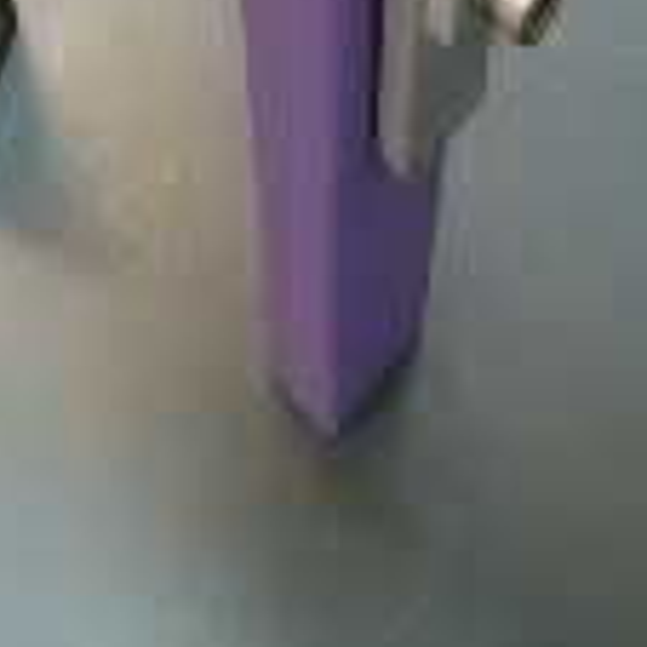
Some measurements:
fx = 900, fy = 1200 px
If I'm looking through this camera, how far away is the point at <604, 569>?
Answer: 0.189 m
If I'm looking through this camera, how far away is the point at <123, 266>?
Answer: 0.214 m
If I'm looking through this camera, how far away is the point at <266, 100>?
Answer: 0.152 m
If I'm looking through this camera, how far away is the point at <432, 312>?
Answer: 0.211 m
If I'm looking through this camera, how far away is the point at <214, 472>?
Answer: 0.196 m
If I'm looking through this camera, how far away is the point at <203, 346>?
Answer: 0.207 m
